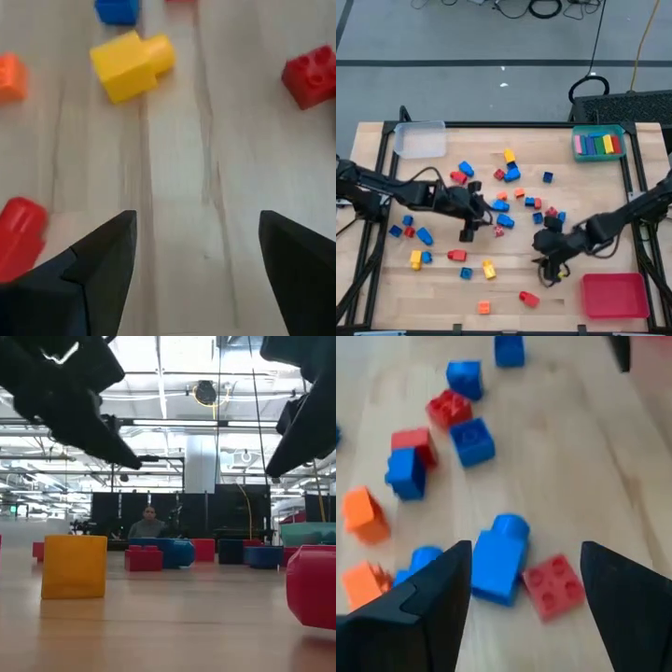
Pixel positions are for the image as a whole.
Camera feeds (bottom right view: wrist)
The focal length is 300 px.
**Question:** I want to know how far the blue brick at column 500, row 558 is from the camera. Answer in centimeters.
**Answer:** Approximately 19.1 centimeters

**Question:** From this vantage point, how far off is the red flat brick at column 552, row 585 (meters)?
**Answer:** Approximately 0.191 meters

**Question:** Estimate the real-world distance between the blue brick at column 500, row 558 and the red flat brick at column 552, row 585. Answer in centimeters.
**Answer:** Approximately 3.7 centimeters

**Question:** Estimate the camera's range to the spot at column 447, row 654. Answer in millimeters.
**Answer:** Approximately 77 millimeters

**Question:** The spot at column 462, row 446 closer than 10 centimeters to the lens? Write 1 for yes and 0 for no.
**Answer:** 0

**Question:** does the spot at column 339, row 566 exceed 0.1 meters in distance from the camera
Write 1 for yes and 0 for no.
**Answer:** 1

